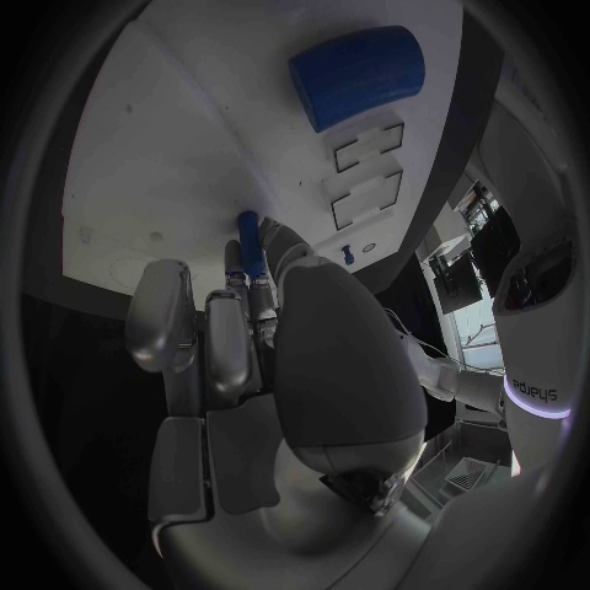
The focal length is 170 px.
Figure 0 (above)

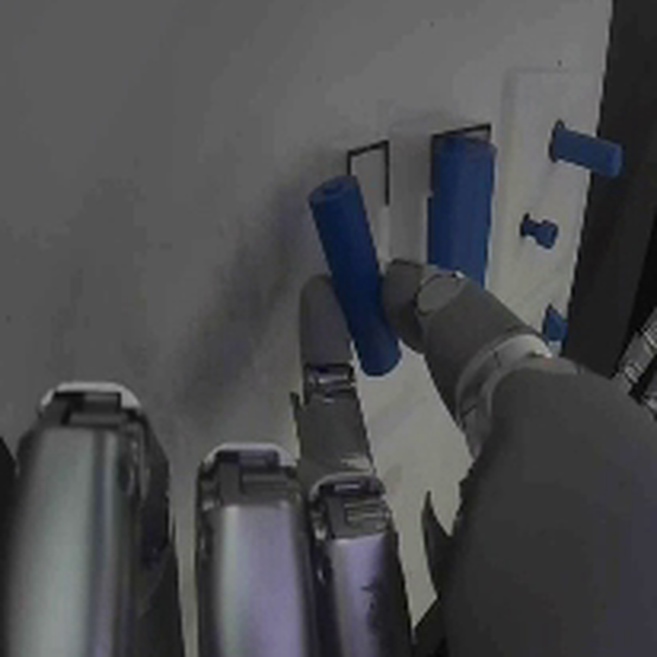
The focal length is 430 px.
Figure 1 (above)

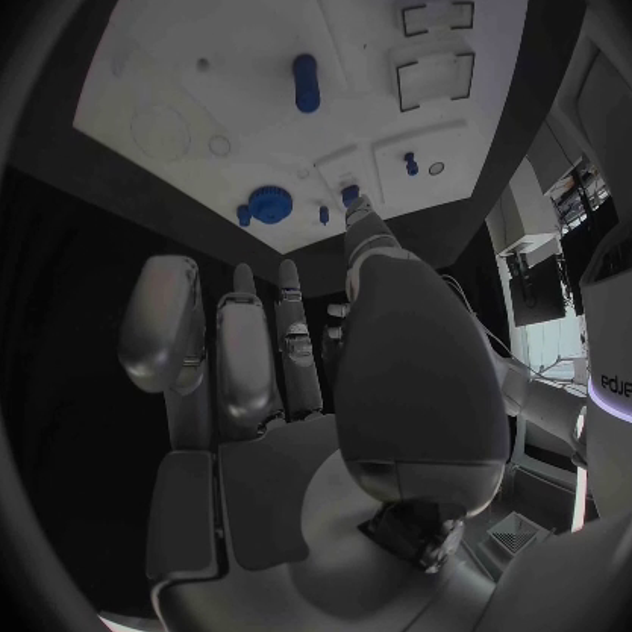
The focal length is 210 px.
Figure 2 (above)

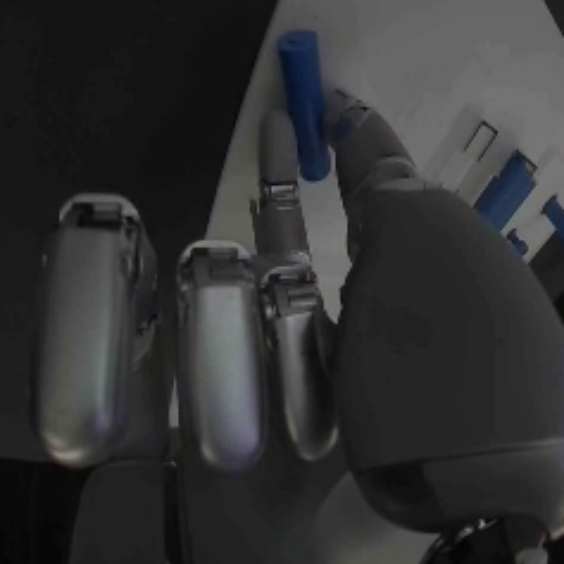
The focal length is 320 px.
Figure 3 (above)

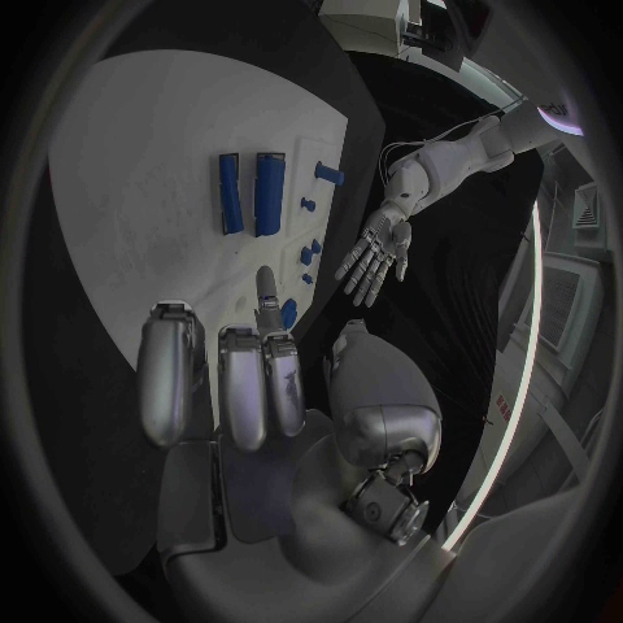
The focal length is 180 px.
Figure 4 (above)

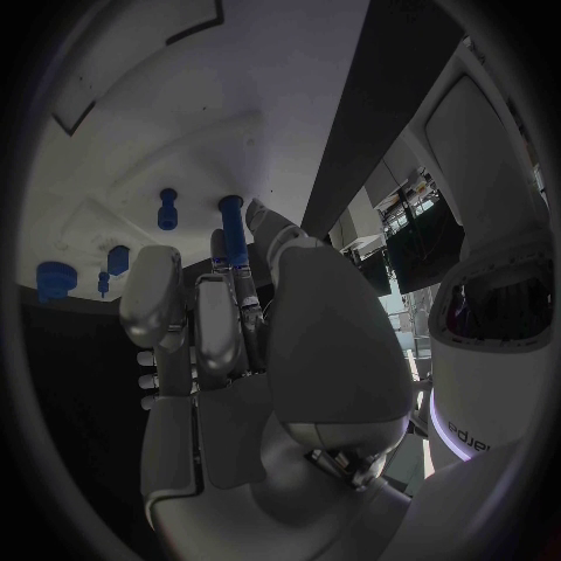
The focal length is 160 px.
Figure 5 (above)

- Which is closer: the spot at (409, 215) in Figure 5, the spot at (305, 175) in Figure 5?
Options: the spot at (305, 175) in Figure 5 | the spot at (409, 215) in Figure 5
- the spot at (305, 175) in Figure 5
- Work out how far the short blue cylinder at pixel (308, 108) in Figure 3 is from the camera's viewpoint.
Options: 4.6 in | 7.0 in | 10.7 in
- 4.6 in
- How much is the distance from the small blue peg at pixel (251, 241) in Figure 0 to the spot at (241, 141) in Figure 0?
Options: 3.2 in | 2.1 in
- 2.1 in
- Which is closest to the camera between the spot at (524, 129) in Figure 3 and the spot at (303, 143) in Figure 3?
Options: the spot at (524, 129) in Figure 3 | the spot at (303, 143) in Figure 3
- the spot at (303, 143) in Figure 3
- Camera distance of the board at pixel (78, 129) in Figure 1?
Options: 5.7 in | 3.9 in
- 3.9 in
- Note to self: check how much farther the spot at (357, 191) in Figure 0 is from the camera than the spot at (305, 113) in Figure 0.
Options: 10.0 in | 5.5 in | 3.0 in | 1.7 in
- 1.7 in
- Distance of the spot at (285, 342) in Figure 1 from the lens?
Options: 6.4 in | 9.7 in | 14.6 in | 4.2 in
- 6.4 in
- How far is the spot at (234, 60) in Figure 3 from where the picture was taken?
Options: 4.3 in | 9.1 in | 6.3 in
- 4.3 in
